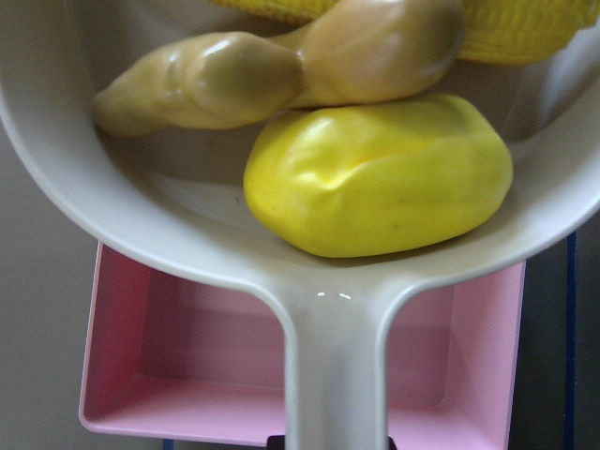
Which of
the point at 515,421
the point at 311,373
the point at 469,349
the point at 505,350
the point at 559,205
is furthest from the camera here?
the point at 515,421

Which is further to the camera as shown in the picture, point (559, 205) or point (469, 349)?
point (469, 349)

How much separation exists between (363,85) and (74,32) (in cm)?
11.6

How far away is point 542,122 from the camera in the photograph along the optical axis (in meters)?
0.168

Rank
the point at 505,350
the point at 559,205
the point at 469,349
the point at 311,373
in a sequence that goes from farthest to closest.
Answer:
the point at 469,349 > the point at 505,350 > the point at 559,205 > the point at 311,373

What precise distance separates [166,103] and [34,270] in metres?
0.353

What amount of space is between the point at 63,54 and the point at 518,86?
17.4 centimetres

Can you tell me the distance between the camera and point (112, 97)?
152 mm

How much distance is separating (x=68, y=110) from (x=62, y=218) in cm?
30.1

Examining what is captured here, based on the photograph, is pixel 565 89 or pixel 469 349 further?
pixel 469 349

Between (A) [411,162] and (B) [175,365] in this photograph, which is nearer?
(A) [411,162]

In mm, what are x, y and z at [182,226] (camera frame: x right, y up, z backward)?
(-41, 0, -150)

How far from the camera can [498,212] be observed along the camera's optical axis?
0.151 metres

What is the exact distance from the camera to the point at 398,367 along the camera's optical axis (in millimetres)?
419

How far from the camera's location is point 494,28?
5.67 inches

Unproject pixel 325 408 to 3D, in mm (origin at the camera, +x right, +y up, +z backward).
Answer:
(7, -47, -114)

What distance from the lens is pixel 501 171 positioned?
0.140m

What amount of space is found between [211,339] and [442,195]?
330 mm

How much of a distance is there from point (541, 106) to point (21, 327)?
0.452m

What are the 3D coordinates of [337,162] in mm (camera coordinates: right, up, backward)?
(11, 19, -131)

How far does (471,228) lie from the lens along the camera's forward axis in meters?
0.142

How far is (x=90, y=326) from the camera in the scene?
316 mm

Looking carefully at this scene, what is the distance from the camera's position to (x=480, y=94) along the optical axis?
0.574 ft
